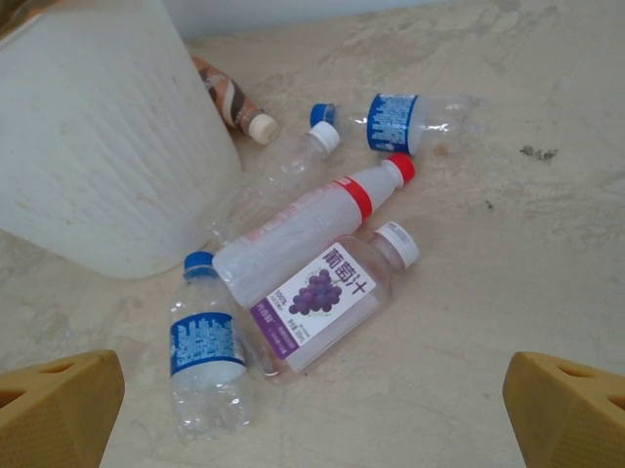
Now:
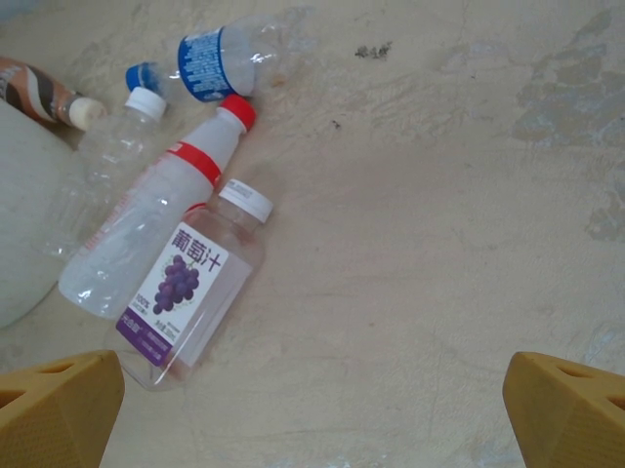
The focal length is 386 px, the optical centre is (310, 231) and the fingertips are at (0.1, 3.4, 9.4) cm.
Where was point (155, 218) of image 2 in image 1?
[312, 233]
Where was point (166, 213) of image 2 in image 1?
[322, 231]
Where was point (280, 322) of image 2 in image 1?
[393, 362]
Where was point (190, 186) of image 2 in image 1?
[347, 217]
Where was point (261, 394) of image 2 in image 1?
[358, 423]
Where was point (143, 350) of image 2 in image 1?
[270, 340]
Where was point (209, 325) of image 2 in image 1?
[331, 342]
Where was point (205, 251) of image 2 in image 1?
[354, 275]
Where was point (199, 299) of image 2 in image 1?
[336, 315]
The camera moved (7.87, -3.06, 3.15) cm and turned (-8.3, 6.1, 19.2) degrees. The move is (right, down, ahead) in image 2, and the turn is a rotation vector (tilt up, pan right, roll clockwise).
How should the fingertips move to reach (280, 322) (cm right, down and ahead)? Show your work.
Same point in image 1: (393, 362)
Lens distortion: small
Corrected for the turn = (393, 362) rotated by (8.3, -6.1, -19.2) degrees = (377, 275)
Shift in x = 377 − 280 = 97 px
Pixels from centre = 377 − 310 = 67 px
Depth = (focal length × move right − pixels from centre × move ahead) / shift = (386 × 7.87 − 67 × 3.15) / 97 = (3037.82 − 211.05) / 97 = 2826.77 / 97 = 29.1 cm
Right of the camera = (x − centre x) × depth / focal length = (280 − 310) × 29.1 / 386 = -2.3 cm
Down from the camera = (y − centre y) × depth / focal length = (322 − 231) × 29.1 / 386 = 6.9 cm
From the fingertips = (right, down, depth) − fingertips = (-2.3, 6.9, 29.1) − (0.1, 3.4, 9.4) = (-2.4, 3.5, 19.7) cm
Is that point where the fingertips would close? no
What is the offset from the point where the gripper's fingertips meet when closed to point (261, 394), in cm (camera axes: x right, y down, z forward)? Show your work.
Same point in image 1: (358, 423)
Lens distortion: small
Corrected for the turn = (358, 423) rotated by (8.3, -6.1, -19.2) degrees = (363, 339)
Shift in x = 363 − 261 = 102 px
Pixels from centre = 363 − 310 = 53 px
Depth = (focal length × move right − pixels from centre × move ahead) / shift = (386 × 7.87 − 53 × 3.15) / 102 = (3037.82 − 166.95) / 102 = 2870.87 / 102 = 28.1 cm
Right of the camera = (x − centre x) × depth / focal length = (261 − 310) × 28.1 / 386 = -3.6 cm
Down from the camera = (y − centre y) × depth / focal length = (394 − 231) × 28.1 / 386 = 11.9 cm
From the fingertips = (right, down, depth) − fingertips = (-3.6, 11.9, 28.1) − (0.1, 3.4, 9.4) = (-3.7, 8.5, 18.7) cm
Is that point where the fingertips would close? no
